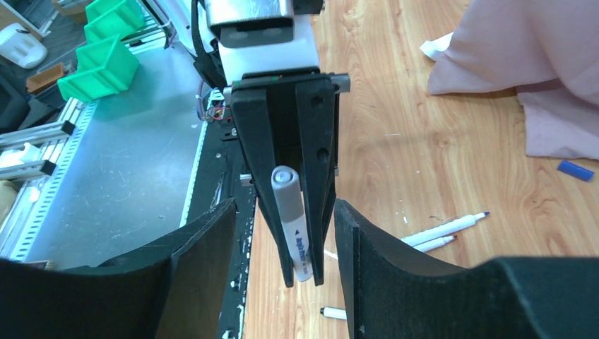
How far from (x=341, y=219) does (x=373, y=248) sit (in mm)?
41

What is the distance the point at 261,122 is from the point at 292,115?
0.024 metres

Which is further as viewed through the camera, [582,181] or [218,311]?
[582,181]

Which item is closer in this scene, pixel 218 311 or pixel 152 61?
pixel 218 311

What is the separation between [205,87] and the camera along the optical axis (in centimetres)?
64.2

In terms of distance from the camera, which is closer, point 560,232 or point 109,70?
point 560,232

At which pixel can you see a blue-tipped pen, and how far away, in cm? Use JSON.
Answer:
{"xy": [445, 228], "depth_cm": 35.3}

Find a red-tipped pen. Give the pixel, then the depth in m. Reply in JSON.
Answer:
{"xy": [432, 244], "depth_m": 0.351}

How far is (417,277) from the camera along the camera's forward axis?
1.88 inches

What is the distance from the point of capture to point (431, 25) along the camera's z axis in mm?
529

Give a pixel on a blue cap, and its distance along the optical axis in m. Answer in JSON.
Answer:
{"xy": [577, 170], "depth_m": 0.340}

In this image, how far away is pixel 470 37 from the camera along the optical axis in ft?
1.151

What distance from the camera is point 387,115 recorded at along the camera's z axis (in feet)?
1.533

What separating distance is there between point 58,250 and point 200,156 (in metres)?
0.309

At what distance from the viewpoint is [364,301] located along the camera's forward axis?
0.280 feet

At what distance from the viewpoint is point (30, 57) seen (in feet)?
9.863

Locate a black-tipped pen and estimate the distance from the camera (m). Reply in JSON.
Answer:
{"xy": [332, 312], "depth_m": 0.352}

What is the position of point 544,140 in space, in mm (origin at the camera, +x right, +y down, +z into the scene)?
(297, -33, 360)

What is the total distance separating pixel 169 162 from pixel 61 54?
11.088 feet

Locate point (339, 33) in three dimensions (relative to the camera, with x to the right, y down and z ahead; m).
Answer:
(0.084, -0.264, 0.596)

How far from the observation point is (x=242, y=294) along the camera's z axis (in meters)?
0.401
